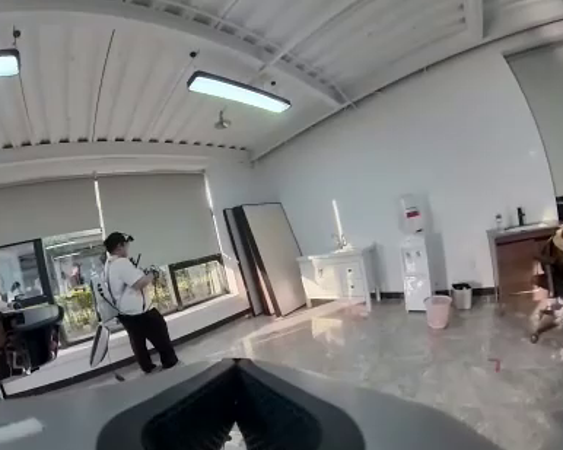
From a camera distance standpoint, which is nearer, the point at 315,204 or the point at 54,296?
the point at 54,296

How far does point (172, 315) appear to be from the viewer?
2.75 metres

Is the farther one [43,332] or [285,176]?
[285,176]

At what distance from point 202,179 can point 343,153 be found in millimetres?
2355

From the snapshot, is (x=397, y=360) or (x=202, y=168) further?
(x=202, y=168)

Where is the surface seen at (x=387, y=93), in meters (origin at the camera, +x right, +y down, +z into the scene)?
(1.441, -1.747, 2.708)

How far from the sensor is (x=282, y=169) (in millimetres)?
4023

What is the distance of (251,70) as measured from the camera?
83.72 inches

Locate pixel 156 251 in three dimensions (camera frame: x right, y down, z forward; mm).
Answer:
(-1799, 357, 2848)

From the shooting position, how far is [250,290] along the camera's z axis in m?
3.40

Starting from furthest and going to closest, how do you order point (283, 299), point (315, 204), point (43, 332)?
point (315, 204) > point (283, 299) > point (43, 332)

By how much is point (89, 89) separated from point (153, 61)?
2.250 ft

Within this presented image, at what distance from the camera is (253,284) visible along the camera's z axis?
135.16 inches

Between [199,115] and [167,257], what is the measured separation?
2053 millimetres

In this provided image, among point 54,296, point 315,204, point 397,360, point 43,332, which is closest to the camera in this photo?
point 43,332

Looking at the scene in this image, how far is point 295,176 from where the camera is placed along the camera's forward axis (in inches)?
152.31

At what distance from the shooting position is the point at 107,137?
227.2 cm

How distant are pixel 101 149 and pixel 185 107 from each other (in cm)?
127.6

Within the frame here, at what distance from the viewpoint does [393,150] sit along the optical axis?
279.4 cm

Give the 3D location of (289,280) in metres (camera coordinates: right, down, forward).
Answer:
(0.141, 0.881, 3.468)

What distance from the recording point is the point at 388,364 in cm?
151.9

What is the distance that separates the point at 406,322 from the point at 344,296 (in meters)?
0.92

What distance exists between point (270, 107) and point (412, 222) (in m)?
2.00
